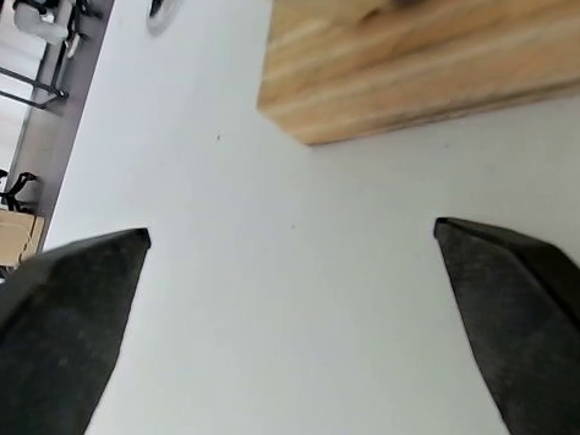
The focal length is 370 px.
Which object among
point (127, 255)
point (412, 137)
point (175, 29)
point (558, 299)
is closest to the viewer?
point (558, 299)

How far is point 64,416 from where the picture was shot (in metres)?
0.060

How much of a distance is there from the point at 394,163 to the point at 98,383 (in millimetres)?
102

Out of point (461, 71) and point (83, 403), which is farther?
point (461, 71)

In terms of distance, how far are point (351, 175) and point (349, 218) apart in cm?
1.6

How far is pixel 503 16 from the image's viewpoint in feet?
0.293

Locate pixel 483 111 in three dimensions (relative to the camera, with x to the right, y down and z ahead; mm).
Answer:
(52, -29, 104)

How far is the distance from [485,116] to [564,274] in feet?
0.181

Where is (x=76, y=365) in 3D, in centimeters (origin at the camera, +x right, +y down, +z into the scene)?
(-3.8, 2.6, 6.4)

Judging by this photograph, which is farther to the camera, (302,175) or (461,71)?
(302,175)

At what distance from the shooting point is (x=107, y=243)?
0.079m

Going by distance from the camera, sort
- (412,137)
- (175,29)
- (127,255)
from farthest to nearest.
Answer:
(175,29) → (412,137) → (127,255)

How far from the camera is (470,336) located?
84 millimetres

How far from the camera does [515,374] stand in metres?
0.068

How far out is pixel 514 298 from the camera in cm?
6.8

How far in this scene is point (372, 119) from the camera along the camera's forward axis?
0.389 ft

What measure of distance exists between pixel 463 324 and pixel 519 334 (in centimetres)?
3.0

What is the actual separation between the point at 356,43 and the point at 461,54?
36mm

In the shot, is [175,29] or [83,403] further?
[175,29]

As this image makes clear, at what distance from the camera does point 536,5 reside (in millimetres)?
85

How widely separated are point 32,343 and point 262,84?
4.79 inches

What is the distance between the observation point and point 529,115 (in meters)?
0.097

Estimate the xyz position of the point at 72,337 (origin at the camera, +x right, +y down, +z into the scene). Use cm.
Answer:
(-3.8, 2.1, 6.3)
